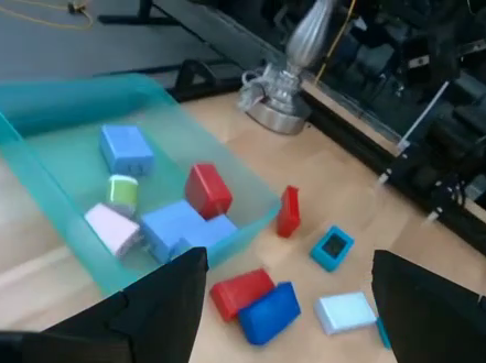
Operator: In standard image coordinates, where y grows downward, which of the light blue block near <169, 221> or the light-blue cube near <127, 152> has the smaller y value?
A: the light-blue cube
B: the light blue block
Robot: A
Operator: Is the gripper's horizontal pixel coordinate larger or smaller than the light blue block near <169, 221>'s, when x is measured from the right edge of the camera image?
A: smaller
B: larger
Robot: A
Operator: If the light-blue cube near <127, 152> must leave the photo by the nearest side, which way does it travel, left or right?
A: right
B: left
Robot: B
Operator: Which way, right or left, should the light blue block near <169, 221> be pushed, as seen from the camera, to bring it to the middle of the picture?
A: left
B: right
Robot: B
